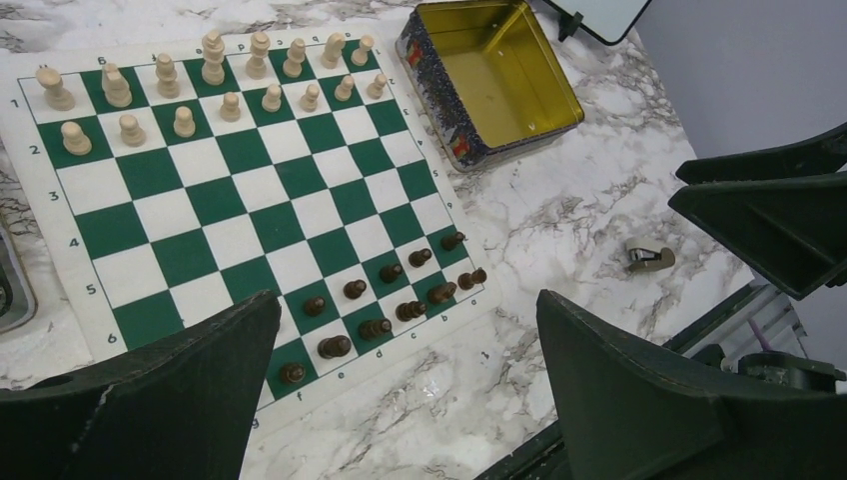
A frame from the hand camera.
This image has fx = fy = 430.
Q: What is the forward (approach-axis) distance from the jaw tips to the pawn seen at (75, 139)? Give it in millimetres.
A: 176
Q: Which direction and how far sideways to align the fingertips with the board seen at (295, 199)? Give it in millimetres. Positive means right.
A: -108
Q: The board: how far in front of the fingers, along the direction the hand points? Give it in millimetres.
A: 195
Q: Is the pawn seen at (75, 139) found on the right side of the jaws from the camera's view?
A: no
